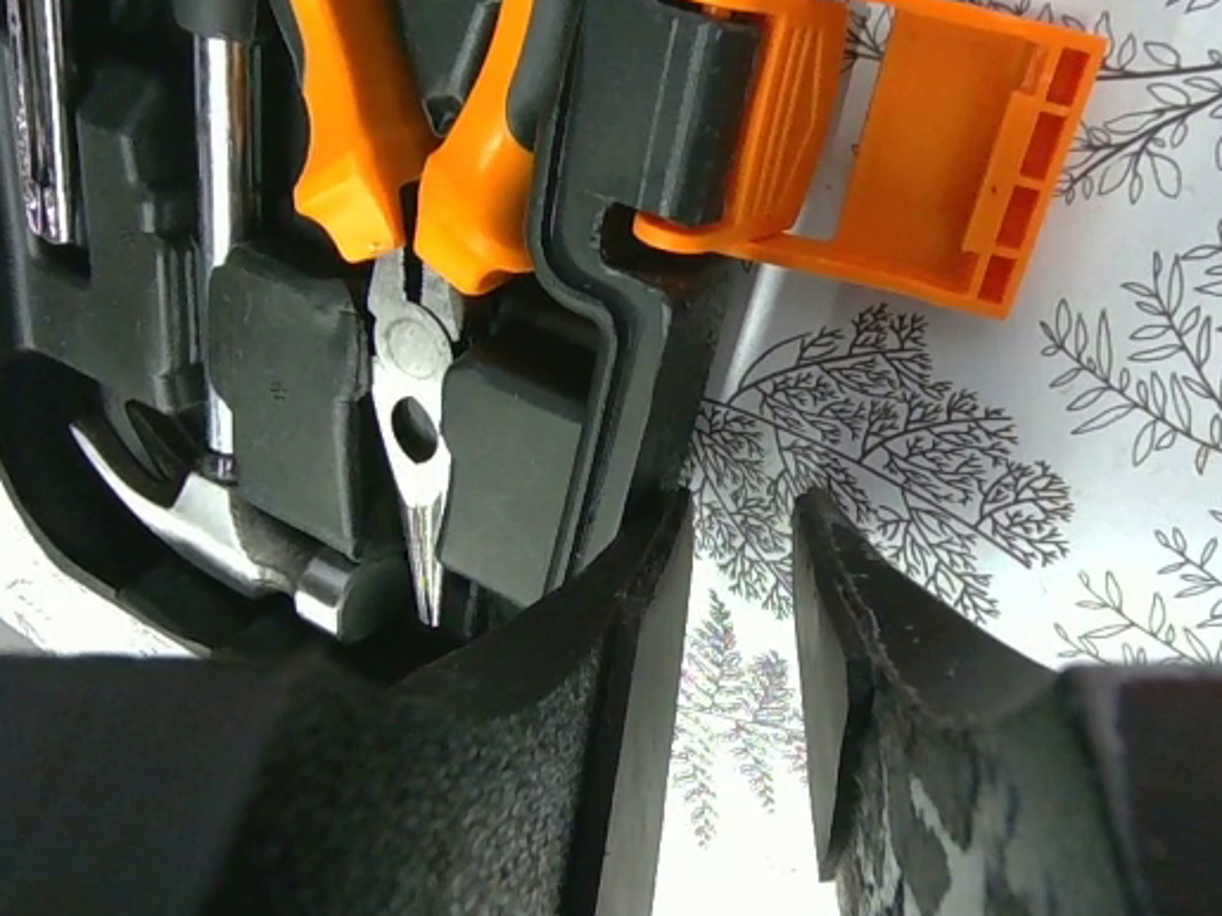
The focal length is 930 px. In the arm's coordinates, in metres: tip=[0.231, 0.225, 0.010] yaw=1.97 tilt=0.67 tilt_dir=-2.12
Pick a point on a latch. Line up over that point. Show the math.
Latch: pixel (867, 110)
Where the gripper would land: (758, 491)
Offset right in the picture: about 0.018 m
Offset up in the picture: about 0.061 m
Picture right, in the arm's axes = (cos(yaw), sin(yaw)) = (cos(1.97), sin(1.97)) = (-0.389, 0.921)
Picture up, in the arm's axes = (-sin(yaw), cos(yaw)) = (-0.921, -0.389)
Move = offset right * picture right + offset up * picture up = 0.018 * (-0.389, 0.921) + 0.061 * (-0.921, -0.389) = (-0.063, -0.007) m
New position = tip + move = (0.231, 0.225) + (-0.063, -0.007) = (0.168, 0.218) m
Distance to move = sqrt((-0.063)^2 + (-0.007)^2) = 0.063 m
Already lined up (within 0.02 m)? 0.063 >= 0.02, so no
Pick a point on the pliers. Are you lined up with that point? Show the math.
Pliers: pixel (328, 74)
Where the gripper would land: (758, 491)
Offset right in the picture: about -0.051 m
Offset up in the picture: about 0.066 m
Picture right, in the arm's axes = (cos(yaw), sin(yaw)) = (cos(1.97), sin(1.97)) = (-0.389, 0.921)
Picture up, in the arm's axes = (-sin(yaw), cos(yaw)) = (-0.921, -0.389)
Move = offset right * picture right + offset up * picture up = -0.051 * (-0.389, 0.921) + 0.066 * (-0.921, -0.389) = (-0.041, -0.073) m
New position = tip + move = (0.231, 0.225) + (-0.041, -0.073) = (0.190, 0.152) m
Distance to move = sqrt((-0.041)^2 + (-0.073)^2) = 0.084 m
Lined up (within 0.02 m)? 0.084 >= 0.02, so no
